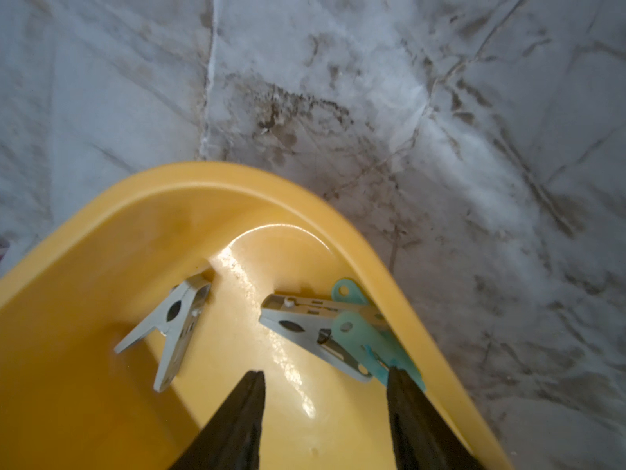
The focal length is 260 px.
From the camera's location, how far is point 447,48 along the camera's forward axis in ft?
0.343

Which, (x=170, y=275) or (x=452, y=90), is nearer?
(x=452, y=90)

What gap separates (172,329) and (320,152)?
0.103 meters

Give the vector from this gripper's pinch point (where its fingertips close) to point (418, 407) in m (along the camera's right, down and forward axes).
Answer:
(0.024, -0.005, -0.023)

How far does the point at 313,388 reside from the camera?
13.2 cm

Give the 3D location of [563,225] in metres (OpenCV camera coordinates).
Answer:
(0.106, -0.004, 0.105)

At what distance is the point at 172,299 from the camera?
0.411ft

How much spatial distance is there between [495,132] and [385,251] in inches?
2.56

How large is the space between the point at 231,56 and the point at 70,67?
8.2cm

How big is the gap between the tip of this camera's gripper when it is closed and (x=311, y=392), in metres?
0.044

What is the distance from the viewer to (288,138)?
120 millimetres

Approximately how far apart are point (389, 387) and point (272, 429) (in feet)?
0.270

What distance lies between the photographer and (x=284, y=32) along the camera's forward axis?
11.5 centimetres

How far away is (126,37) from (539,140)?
188 millimetres

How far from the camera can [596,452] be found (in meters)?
0.115

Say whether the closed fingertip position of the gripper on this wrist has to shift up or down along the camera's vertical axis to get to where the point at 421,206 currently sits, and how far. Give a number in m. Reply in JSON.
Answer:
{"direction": "up", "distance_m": 0.062}

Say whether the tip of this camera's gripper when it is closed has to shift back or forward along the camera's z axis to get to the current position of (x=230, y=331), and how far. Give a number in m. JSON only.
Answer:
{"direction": "forward", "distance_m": 0.040}

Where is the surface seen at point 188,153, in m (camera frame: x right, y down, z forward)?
(-0.059, -0.036, 0.129)

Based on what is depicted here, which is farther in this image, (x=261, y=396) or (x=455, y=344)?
(x=455, y=344)

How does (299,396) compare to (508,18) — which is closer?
(508,18)

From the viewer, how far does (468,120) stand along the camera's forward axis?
10.6 centimetres

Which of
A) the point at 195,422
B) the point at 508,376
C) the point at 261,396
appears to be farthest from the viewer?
the point at 195,422

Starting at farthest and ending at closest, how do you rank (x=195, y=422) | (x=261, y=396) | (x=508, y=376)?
(x=195, y=422) → (x=508, y=376) → (x=261, y=396)

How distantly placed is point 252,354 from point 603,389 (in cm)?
16.2

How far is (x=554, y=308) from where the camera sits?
110 millimetres

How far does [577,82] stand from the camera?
9.8 centimetres

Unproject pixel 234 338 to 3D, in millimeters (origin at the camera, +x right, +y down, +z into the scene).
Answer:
(-39, 49, 136)
